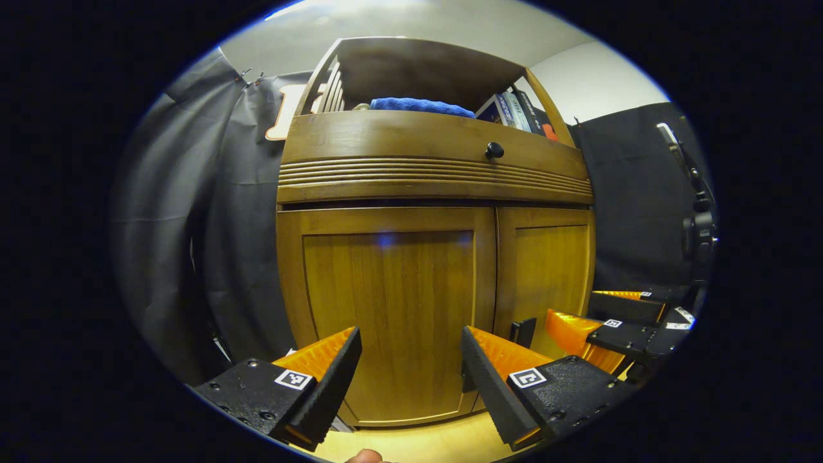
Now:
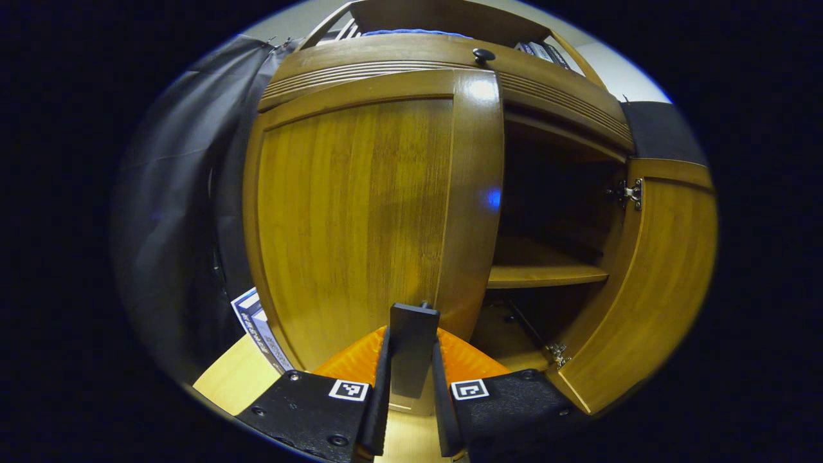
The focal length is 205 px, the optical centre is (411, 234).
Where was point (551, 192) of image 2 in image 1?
hidden
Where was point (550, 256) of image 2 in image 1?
hidden
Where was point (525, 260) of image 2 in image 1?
hidden
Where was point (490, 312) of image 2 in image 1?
hidden
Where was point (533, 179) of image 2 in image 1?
hidden
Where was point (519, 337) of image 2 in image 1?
hidden
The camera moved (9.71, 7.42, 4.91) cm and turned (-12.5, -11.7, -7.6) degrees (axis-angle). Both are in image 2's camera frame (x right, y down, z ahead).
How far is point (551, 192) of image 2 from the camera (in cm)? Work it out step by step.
In image 1: hidden, so can't triangulate
Depth by eye ≈ 39.8 cm
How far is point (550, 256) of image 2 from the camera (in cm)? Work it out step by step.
In image 1: hidden, so can't triangulate
Depth by eye ≈ 31.2 cm
